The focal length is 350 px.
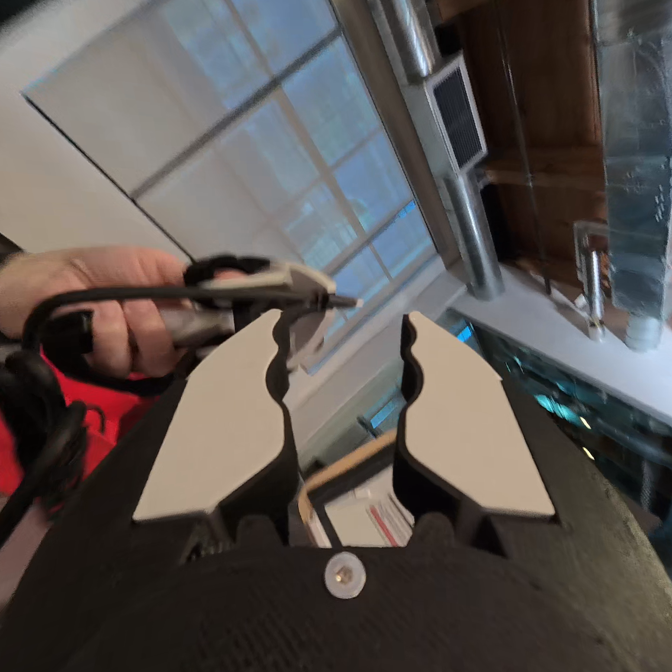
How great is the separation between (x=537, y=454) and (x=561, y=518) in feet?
0.045

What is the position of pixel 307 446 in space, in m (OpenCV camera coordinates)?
(-0.295, 1.215, 3.884)

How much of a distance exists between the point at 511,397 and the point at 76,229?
119.60 inches

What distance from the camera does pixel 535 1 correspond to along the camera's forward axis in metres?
2.086

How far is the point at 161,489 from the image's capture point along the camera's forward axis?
0.068m

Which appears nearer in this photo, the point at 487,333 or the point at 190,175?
the point at 190,175

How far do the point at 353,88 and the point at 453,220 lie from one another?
138.3cm

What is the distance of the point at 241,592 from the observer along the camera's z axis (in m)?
0.049

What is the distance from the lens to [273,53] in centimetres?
253.2

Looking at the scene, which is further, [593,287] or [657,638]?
[593,287]

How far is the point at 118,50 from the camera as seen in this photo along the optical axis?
2.177 meters

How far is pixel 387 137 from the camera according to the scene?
316.3 centimetres

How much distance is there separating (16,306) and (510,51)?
333.0 cm

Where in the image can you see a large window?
[258,119]

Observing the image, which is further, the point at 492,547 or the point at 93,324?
the point at 93,324

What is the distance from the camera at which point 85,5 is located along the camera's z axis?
2019mm

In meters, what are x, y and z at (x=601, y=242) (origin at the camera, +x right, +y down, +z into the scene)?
(1.903, -0.669, 2.396)

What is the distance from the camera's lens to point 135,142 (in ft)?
7.877
